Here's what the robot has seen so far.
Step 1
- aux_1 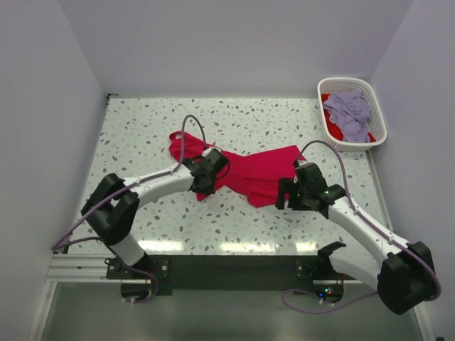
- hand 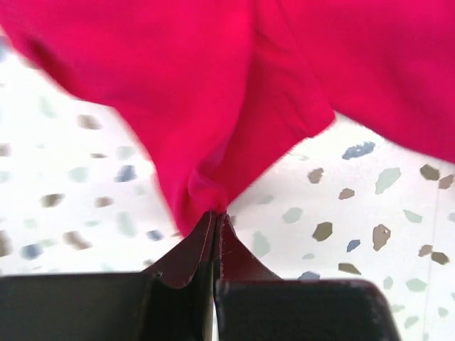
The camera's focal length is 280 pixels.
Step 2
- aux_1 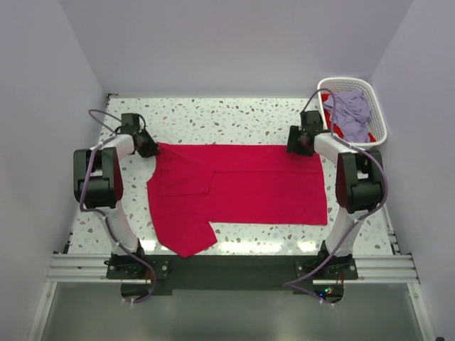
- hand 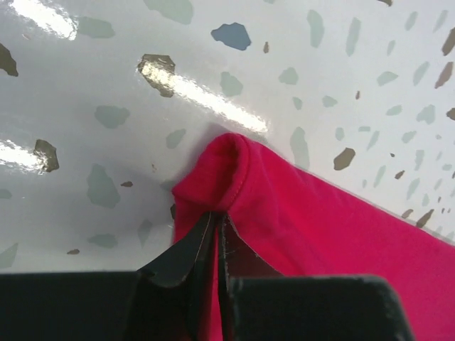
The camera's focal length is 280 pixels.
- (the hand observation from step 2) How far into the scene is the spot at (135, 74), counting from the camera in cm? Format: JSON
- {"answer_cm": 11.7}
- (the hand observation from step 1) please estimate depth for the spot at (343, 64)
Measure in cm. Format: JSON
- {"answer_cm": 14.3}
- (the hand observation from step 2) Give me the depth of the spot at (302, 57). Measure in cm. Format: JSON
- {"answer_cm": 14.7}
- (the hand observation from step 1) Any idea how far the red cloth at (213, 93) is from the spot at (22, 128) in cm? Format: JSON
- {"answer_cm": 13.1}
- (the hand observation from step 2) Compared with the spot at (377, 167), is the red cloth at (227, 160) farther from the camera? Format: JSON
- {"answer": false}
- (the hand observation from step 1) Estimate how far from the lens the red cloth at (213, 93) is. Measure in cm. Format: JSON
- {"answer_cm": 14.3}
